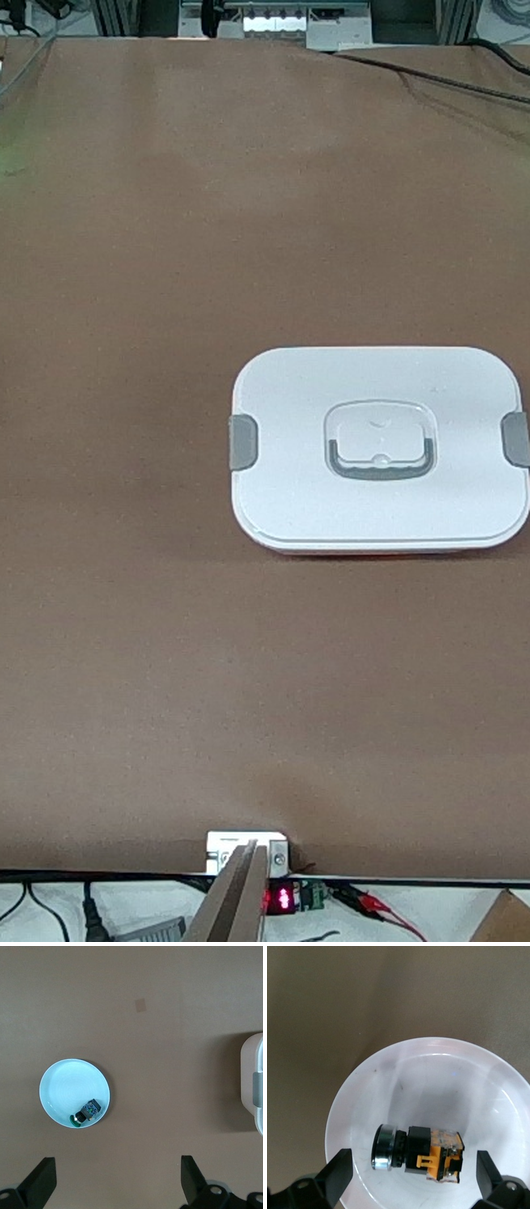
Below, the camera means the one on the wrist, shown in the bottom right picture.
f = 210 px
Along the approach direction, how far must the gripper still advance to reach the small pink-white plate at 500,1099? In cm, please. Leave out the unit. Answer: 1.5
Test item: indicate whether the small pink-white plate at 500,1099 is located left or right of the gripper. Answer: right
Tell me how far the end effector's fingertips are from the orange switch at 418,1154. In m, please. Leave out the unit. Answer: 0.011
